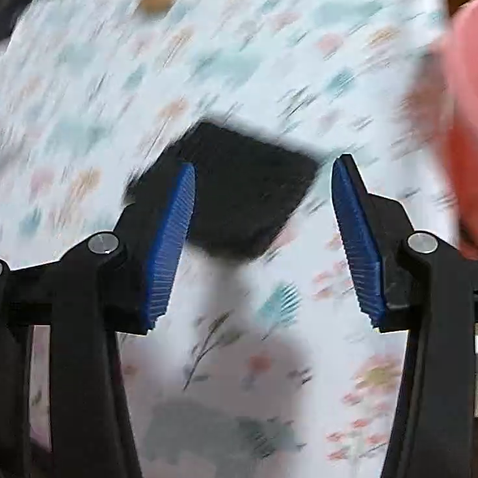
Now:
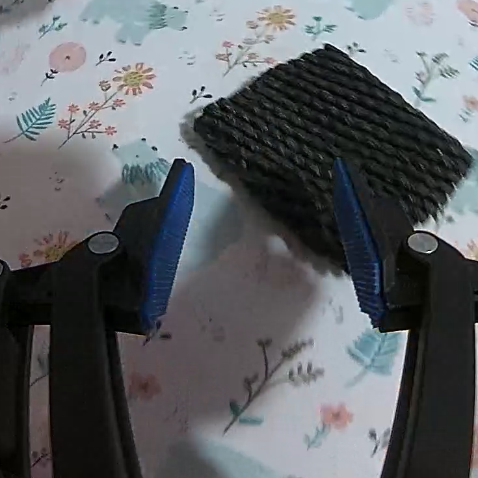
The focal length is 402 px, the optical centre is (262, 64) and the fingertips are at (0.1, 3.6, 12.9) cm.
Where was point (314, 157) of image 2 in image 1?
[208, 195]
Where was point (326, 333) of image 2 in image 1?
[240, 305]
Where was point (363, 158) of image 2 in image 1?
[244, 187]
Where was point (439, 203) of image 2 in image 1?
[298, 200]
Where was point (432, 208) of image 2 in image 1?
[293, 201]
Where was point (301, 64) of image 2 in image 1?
[191, 136]
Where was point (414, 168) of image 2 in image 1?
[280, 183]
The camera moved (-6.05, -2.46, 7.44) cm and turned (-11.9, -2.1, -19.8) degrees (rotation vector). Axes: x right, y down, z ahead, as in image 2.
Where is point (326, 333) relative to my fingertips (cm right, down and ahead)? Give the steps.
Match in image 1: (240, 305)
Lens distortion: too large to triangulate
Depth by eye ≈ 11.9 cm
Right of the camera ≈ 2.3 cm
Down from the camera ≈ 9.7 cm
From the fingertips = (right, down, depth) − fingertips = (2.3, 9.7, 11.9) − (0.1, 3.6, 12.9) = (2.2, 6.1, -1.0) cm
Between the fingers? no
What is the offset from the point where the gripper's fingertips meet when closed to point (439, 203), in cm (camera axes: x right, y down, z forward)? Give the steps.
Match in image 1: (298, 200)
Lens distortion: too large to triangulate
Depth by eye ≈ 14.3 cm
Right of the camera ≈ 7.1 cm
Down from the camera ≈ 5.6 cm
From the fingertips = (right, down, depth) − fingertips = (7.1, 5.6, 14.3) − (0.1, 3.6, 12.9) = (7.0, 2.0, 1.4) cm
Between the fingers? no
